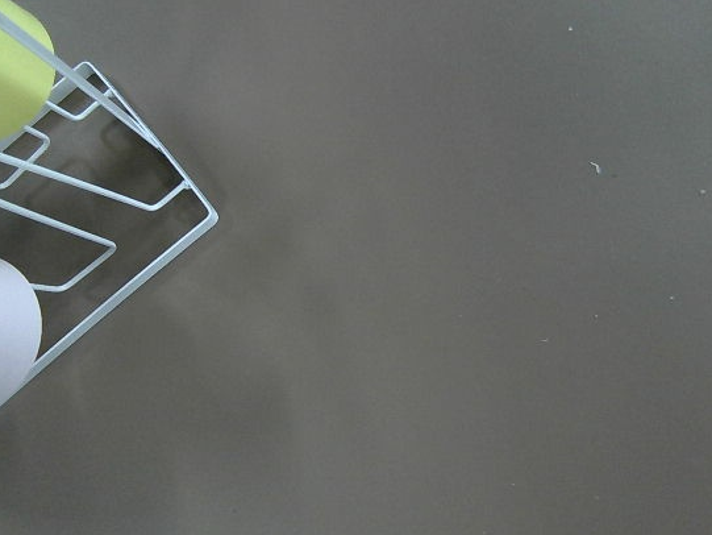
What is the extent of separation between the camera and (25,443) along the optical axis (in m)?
0.36

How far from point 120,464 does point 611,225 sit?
1.033 feet

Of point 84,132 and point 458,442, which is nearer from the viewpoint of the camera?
point 458,442

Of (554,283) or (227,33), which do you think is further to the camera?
(227,33)

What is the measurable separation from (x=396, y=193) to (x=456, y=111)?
0.06m

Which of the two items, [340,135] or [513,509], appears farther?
[340,135]

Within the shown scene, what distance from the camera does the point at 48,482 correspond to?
0.36 m

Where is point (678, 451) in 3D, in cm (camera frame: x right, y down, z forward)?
(17.3, 9.9, 33.3)

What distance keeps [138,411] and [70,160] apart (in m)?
0.16

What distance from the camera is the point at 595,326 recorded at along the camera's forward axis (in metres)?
0.34

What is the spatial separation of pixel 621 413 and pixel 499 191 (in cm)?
14.0

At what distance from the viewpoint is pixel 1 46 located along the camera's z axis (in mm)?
269

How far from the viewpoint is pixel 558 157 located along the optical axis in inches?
14.13

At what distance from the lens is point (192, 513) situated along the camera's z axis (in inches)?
13.76

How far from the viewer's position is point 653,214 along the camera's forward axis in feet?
1.15

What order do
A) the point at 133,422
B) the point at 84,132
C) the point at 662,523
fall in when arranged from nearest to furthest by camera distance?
the point at 662,523 < the point at 133,422 < the point at 84,132

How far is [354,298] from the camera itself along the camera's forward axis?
1.174ft

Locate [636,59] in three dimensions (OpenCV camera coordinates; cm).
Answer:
(16.6, -12.3, 36.3)

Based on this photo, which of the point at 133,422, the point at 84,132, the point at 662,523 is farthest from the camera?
the point at 84,132

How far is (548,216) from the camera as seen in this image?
0.35m

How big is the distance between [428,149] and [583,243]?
4.11 inches

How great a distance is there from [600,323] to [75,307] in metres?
0.31

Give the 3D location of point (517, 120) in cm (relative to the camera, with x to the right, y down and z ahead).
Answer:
(9.6, -8.7, 36.4)
